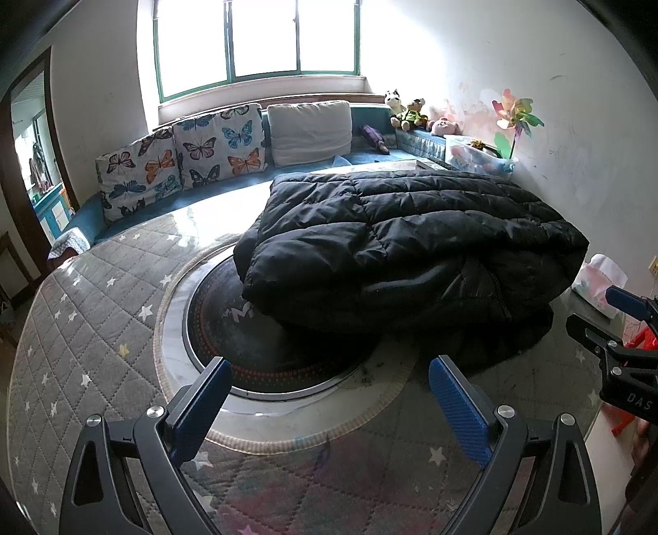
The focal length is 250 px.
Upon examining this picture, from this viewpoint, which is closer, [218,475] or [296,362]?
[218,475]

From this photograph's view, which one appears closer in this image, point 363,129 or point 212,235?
point 212,235

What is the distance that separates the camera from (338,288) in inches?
7.59

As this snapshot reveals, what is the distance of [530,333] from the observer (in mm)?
204

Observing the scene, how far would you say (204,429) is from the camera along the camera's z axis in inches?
2.95

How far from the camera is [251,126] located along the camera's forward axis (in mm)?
1370

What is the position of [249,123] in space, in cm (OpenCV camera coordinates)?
(-50.1, -102.5, 135.4)

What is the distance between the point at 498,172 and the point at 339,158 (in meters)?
0.99

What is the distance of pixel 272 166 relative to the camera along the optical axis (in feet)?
5.12

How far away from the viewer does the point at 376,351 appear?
223 mm

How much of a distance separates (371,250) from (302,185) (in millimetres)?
128

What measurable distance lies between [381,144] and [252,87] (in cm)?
130.7

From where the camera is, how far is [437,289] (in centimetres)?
18.8

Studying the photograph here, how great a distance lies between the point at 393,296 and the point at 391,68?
2582 millimetres

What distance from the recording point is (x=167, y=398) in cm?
18.7

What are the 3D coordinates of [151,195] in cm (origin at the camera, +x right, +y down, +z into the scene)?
(-112.6, -55.4, 127.5)

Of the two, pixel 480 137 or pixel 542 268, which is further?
pixel 480 137
